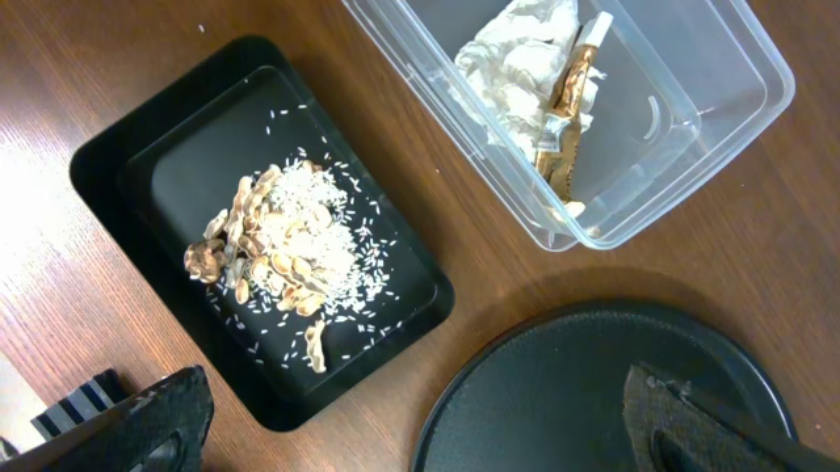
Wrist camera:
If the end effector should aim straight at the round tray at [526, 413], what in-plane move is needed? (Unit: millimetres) The offset is 98 mm right and 242 mm down.
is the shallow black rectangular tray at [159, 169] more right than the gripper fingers No.
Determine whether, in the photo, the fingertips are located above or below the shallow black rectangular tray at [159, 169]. The fingertips appear below the shallow black rectangular tray at [159, 169] in the photo.
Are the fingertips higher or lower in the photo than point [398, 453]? The fingertips are higher in the photo.
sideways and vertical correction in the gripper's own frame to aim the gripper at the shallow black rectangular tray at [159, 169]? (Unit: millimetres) The sideways and vertical offset from the gripper's axis to the shallow black rectangular tray at [159, 169] is 220 mm left and 35 mm down.
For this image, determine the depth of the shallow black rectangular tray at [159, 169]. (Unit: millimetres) Maybe 358 mm.
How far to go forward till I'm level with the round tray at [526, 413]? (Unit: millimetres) 205 mm forward.
